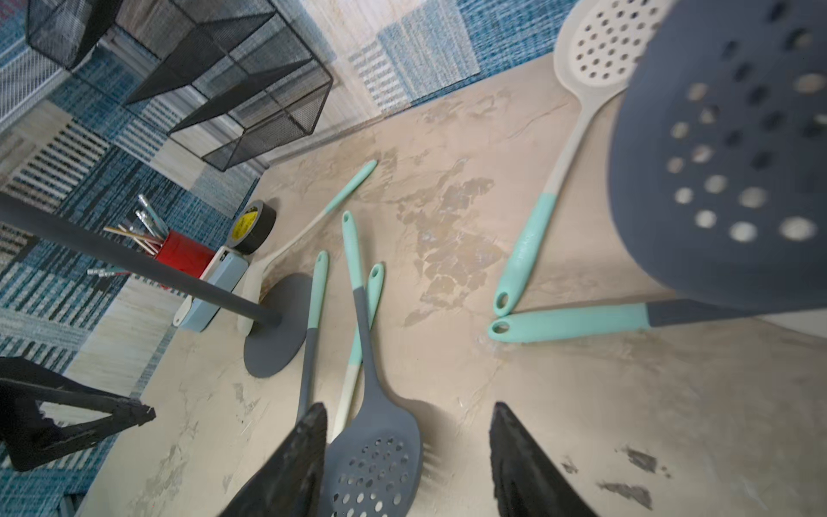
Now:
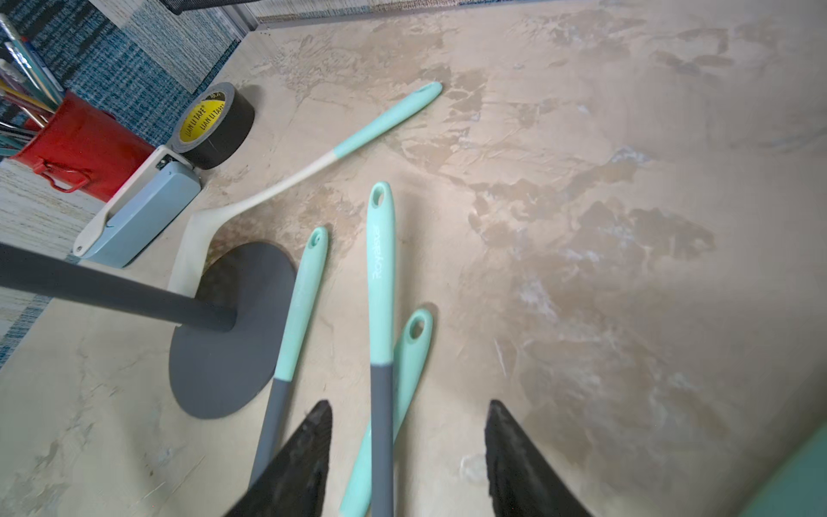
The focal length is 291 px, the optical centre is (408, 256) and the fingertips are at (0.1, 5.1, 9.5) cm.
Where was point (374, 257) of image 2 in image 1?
[347, 242]
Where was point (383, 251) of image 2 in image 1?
[352, 239]
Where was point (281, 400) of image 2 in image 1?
[313, 338]
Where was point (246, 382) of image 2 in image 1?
[291, 347]
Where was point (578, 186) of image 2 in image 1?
[441, 182]
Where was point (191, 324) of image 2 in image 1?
[258, 319]
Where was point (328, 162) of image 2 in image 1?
[321, 217]
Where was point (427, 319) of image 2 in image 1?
[379, 265]
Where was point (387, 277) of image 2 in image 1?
[355, 249]
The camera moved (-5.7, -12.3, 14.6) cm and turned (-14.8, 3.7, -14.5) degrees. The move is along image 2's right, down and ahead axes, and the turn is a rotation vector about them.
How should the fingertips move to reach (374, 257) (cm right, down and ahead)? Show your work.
In image 1: (347, 242)
Lens distortion: small
Corrected for the turn = (347, 242) rotated by (14.8, -3.7, 14.5) degrees = (339, 145)
Shift in y = 145 − 257 = -112 px
Pixels from centre = 145 − 256 = -111 px
Depth = (focal length × move down − pixels from centre × move ahead) ÷ shift = (291 × (-12.3) − (-111) × 14.6) ÷ (-112) = (-3579.3 − (-1620.6)) ÷ (-112) = -1958.7 ÷ (-112) = 17.5 cm
Right of the camera = (x − centre x) × depth ÷ focal length = (374 − 408) × 17.5 ÷ 291 = -2.0 cm
Down from the camera = (y − centre y) × depth ÷ focal length = (257 − 256) × 17.5 ÷ 291 = 0.1 cm
From the fingertips = (right, down, depth) − fingertips = (-2.0, 0.1, 17.5) − (0.1, 5.1, 9.5) = (-2.1, -5.0, 8.0) cm
Between the fingers? no
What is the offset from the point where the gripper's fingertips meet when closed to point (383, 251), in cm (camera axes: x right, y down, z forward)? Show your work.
In image 1: (352, 239)
Lens distortion: small
Corrected for the turn = (352, 239) rotated by (14.8, -3.7, 14.5) degrees = (345, 143)
Shift in y = 143 − 251 = -108 px
Pixels from centre = 143 − 256 = -113 px
Depth = (focal length × move down − pixels from centre × move ahead) ÷ shift = (291 × (-12.3) − (-113) × 14.6) ÷ (-108) = (-3579.3 − (-1649.8)) ÷ (-108) = -1929.5 ÷ (-108) = 17.9 cm
Right of the camera = (x − centre x) × depth ÷ focal length = (383 − 408) × 17.9 ÷ 291 = -1.5 cm
Down from the camera = (y − centre y) × depth ÷ focal length = (251 − 256) × 17.9 ÷ 291 = -0.3 cm
From the fingertips = (right, down, depth) − fingertips = (-1.5, -0.3, 17.9) − (0.1, 5.1, 9.5) = (-1.6, -5.4, 8.4) cm
Between the fingers? no
